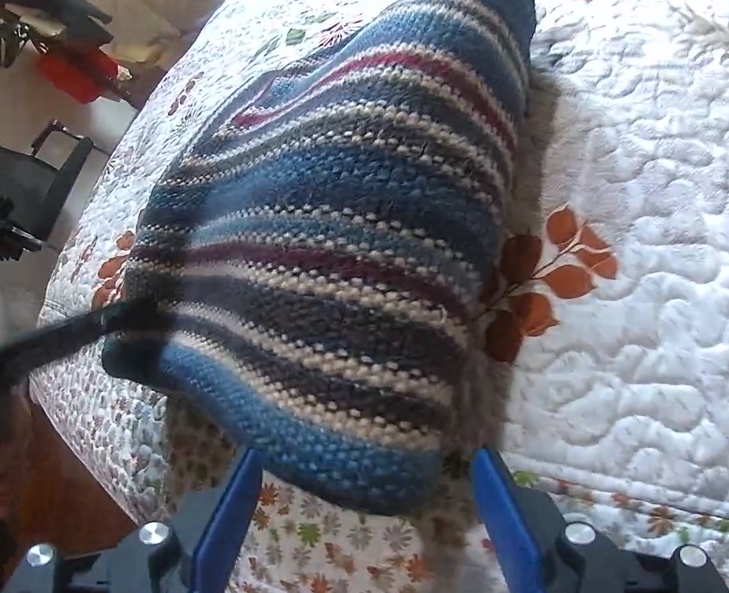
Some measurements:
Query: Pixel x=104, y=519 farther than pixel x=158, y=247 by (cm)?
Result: about 87 cm
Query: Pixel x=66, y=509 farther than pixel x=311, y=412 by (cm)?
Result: about 114 cm
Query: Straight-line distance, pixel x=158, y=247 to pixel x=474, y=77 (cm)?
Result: about 20 cm
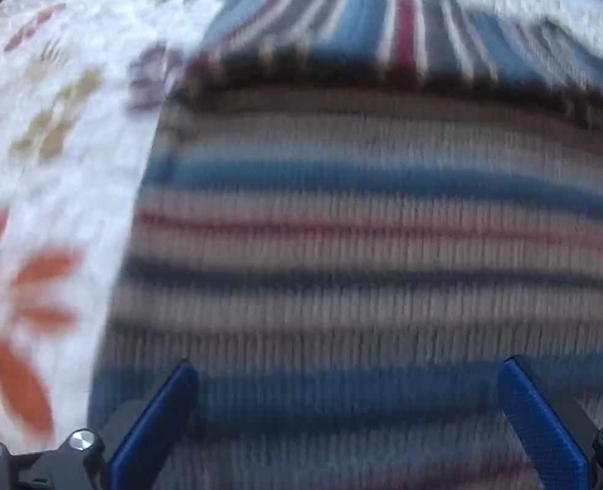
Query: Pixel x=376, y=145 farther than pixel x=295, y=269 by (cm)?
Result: about 3 cm
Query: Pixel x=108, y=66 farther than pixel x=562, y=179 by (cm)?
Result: about 6 cm
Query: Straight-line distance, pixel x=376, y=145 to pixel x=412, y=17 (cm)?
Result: about 15 cm
